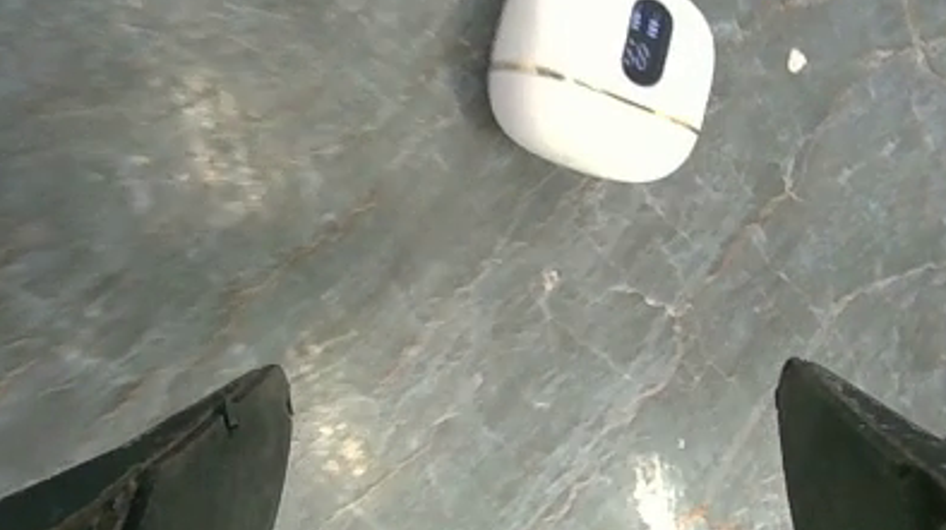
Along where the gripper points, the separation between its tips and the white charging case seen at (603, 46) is 7.7 centimetres.
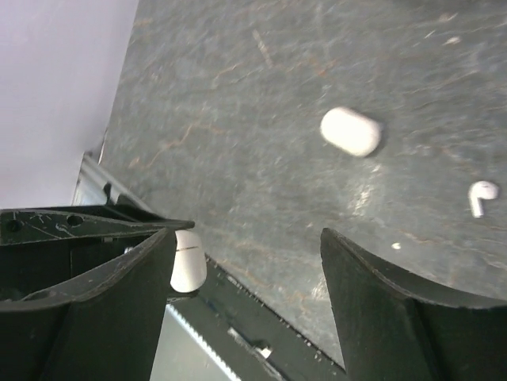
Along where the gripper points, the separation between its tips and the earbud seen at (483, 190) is 8.8 centimetres.
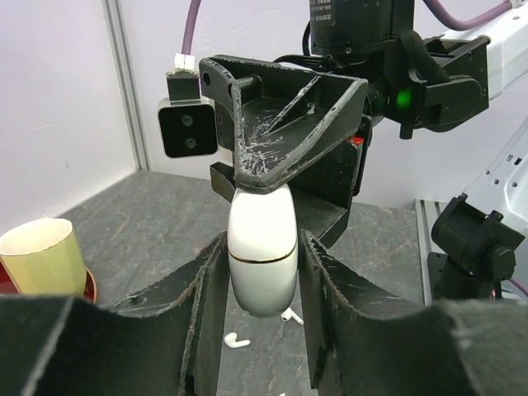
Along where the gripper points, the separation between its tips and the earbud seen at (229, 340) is 3.8 centimetres.
